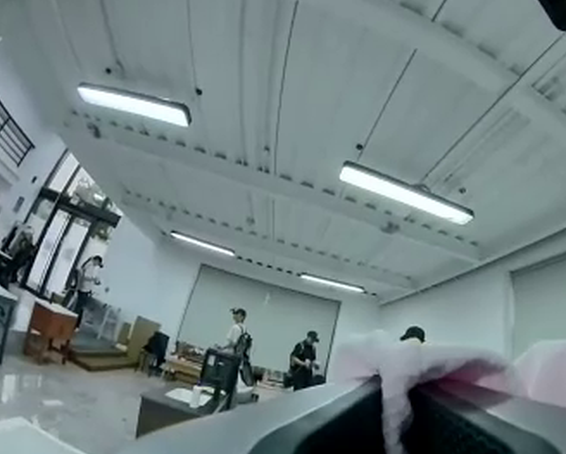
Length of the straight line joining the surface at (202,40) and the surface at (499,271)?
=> Around 3.79 metres, point to point.
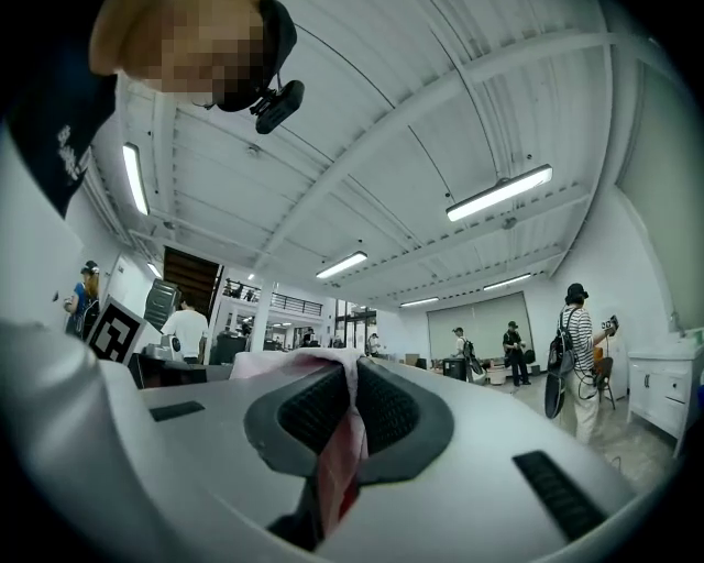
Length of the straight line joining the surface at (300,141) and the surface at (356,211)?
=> Around 1.07 metres, point to point.
